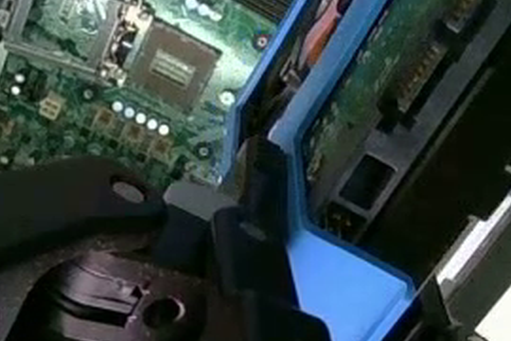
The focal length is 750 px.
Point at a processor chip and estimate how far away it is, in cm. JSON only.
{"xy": [173, 67], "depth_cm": 42.5}
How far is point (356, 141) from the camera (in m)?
0.136
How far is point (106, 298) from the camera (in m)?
0.107
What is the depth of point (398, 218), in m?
0.139
